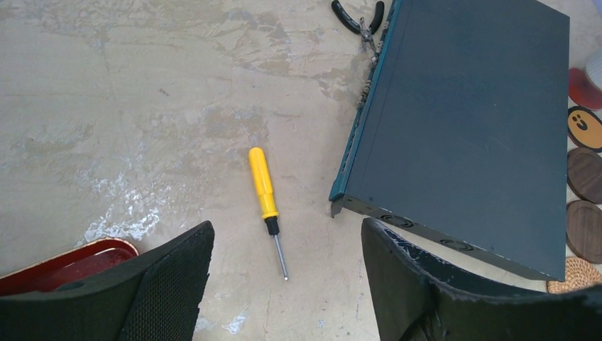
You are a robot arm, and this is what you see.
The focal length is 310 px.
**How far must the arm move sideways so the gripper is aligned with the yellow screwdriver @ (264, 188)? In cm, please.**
3.7 cm to the left, roughly.

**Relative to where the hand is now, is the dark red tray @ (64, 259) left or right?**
For the dark red tray @ (64, 259), it's left.

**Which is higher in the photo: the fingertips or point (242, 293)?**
In the photo, the fingertips appear higher than point (242, 293).

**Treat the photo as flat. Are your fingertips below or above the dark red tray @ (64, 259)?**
In the photo, the fingertips are above the dark red tray @ (64, 259).

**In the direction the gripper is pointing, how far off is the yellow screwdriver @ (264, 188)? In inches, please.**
About 5.1 in, forward only.

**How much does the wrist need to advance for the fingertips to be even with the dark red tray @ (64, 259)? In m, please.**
Roughly 0.045 m.

